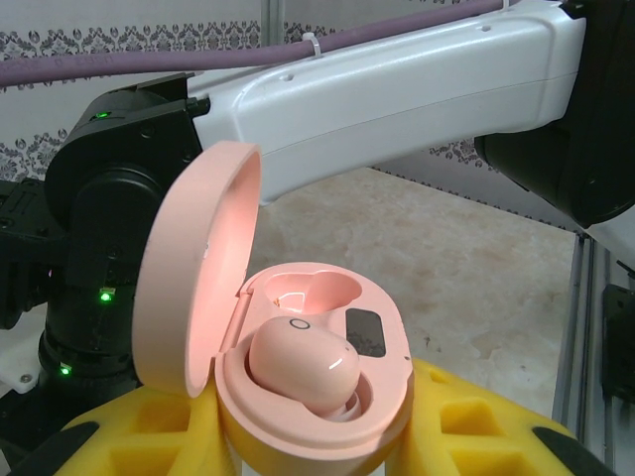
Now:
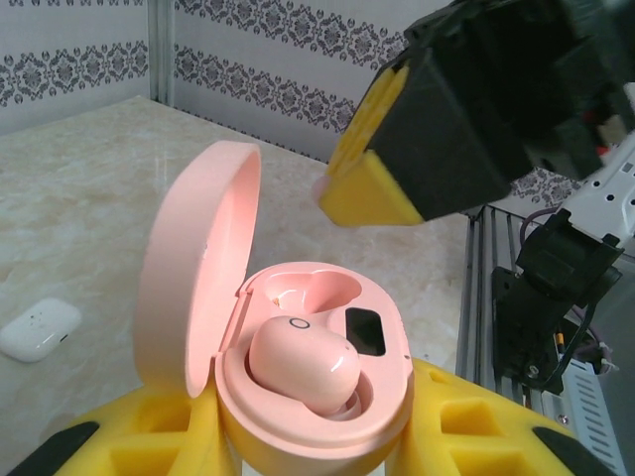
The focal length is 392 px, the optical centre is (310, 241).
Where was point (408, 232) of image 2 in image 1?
[506, 248]
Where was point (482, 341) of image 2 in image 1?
[590, 359]
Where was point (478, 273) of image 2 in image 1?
[587, 290]
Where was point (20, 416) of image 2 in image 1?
hidden
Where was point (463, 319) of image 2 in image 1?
[567, 336]
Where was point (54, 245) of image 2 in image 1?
hidden
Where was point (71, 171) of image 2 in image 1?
hidden
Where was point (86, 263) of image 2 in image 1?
hidden
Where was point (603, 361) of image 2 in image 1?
out of view
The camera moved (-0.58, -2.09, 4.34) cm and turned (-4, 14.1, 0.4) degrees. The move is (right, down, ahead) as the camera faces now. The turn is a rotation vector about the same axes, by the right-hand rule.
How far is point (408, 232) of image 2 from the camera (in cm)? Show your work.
Match in image 1: (506, 248)
Lens distortion: small
Without the rotation = (506, 248) rotated by (4, -14.1, -0.4) degrees = (397, 220)
Parallax in y = 220 - 232 = -12 px
Pixels from centre = 220 - 241 = -21 px
Depth = (focal length × move down - pixels from centre × move ahead) / parallax = (392 × (-2.09) - (-21) × 4.34) / (-12) = (-819.28 - (-91.14)) / (-12) = -728.14 / (-12) = 60.7 cm
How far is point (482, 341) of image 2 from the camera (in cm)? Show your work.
Match in image 1: (590, 359)
Lens distortion: small
Without the rotation = (590, 359) rotated by (4, -14.1, -0.4) degrees = (461, 316)
Parallax in y = 316 - 341 = -25 px
Pixels from centre = 316 - 241 = 75 px
Depth = (focal length × move down - pixels from centre × move ahead) / parallax = (392 × (-2.09) - 75 × 4.34) / (-25) = (-819.28 - 325.5) / (-25) = -1144.78 / (-25) = 45.8 cm
